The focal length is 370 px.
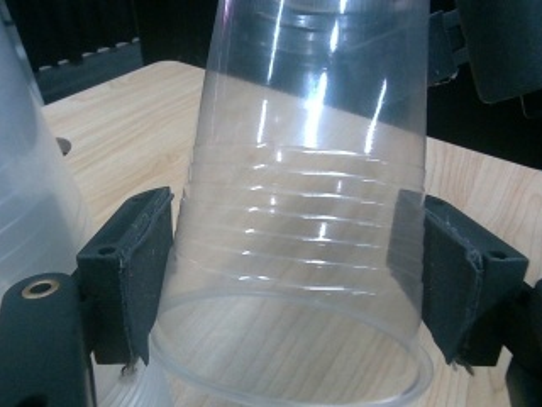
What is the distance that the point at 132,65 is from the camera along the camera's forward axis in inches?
82.83

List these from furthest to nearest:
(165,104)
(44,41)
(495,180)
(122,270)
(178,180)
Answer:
(44,41) → (165,104) → (495,180) → (178,180) → (122,270)

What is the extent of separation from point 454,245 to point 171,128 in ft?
1.124

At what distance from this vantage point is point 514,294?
2.81 inches

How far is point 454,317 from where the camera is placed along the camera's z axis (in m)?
0.078

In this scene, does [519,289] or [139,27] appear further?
[139,27]

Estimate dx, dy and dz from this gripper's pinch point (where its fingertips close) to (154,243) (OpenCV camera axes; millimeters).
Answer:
(-30, 2, -30)

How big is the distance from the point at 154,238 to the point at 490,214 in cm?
29.5

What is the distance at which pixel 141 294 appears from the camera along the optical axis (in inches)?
3.02

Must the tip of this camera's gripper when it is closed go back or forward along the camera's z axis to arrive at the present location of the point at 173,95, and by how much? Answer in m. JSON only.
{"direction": "forward", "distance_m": 0.325}

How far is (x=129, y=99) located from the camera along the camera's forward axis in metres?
0.426

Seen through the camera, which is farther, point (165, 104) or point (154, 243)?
point (165, 104)

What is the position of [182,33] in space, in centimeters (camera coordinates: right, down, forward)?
(-33.5, -63.9, 135.9)

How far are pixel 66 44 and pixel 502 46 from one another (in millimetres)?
2388

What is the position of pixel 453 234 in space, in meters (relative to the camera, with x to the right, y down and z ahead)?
(0.039, 0.007, 0.081)

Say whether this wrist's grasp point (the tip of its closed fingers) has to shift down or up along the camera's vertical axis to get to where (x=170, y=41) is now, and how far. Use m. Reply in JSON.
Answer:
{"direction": "up", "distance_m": 0.635}

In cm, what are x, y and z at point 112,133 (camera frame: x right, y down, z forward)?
(-16.2, -7.2, 36.7)

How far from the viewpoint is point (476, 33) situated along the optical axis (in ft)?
0.253

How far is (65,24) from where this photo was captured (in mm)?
1917

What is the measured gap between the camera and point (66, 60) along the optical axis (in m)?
2.011

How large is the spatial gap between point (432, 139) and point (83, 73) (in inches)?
83.22

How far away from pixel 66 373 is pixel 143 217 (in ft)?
0.135

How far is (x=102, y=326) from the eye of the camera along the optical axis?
70mm

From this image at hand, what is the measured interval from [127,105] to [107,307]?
1.287 ft

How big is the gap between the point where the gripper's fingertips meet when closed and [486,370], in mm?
163

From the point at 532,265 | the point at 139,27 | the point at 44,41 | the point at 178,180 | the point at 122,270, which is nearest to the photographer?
the point at 122,270
